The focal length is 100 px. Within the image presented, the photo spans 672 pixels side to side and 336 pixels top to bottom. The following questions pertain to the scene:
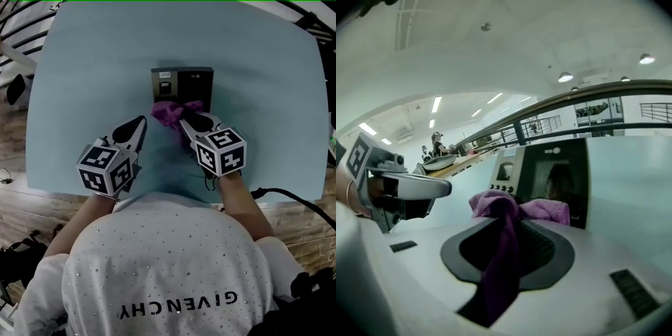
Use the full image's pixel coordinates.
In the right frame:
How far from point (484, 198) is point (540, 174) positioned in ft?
0.259

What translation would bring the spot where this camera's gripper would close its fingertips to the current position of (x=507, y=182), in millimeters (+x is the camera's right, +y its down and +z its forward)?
(8, -26, 52)

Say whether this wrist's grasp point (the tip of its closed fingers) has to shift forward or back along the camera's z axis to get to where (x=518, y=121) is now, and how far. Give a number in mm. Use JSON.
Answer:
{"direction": "forward", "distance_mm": 653}

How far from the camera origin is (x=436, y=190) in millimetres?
125

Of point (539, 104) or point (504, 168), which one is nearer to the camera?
point (504, 168)

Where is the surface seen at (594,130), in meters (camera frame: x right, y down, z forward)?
(0.524, -0.219, 0.427)

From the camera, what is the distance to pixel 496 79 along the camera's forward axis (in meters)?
2.324

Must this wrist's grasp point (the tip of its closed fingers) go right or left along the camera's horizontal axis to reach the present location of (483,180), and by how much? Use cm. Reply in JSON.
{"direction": "left", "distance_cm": 8.2}

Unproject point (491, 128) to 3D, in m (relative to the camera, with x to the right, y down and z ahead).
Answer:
(-0.130, -0.419, 0.998)

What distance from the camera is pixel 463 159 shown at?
3.987 ft

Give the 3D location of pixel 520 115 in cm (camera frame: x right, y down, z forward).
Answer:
(12.6, -40.1, 69.7)

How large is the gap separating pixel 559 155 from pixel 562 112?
697.7cm

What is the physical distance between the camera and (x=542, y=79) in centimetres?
313.5

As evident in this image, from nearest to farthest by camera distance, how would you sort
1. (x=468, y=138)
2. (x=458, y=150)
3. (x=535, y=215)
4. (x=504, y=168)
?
(x=535, y=215) < (x=504, y=168) < (x=468, y=138) < (x=458, y=150)

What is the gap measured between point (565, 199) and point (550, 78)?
5.491 meters

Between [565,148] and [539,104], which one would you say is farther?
[539,104]

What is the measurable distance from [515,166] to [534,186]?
1.90 inches

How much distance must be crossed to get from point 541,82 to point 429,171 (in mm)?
4978

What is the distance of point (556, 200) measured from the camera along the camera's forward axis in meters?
0.107

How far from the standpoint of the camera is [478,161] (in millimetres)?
1209

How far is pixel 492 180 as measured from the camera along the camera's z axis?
186mm

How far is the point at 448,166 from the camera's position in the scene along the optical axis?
1080 millimetres

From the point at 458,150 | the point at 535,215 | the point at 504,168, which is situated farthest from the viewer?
the point at 458,150

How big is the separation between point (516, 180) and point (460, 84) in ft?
9.426

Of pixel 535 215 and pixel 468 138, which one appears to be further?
pixel 468 138

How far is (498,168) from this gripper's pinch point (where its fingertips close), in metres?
0.091

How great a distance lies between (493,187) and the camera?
0.179 metres
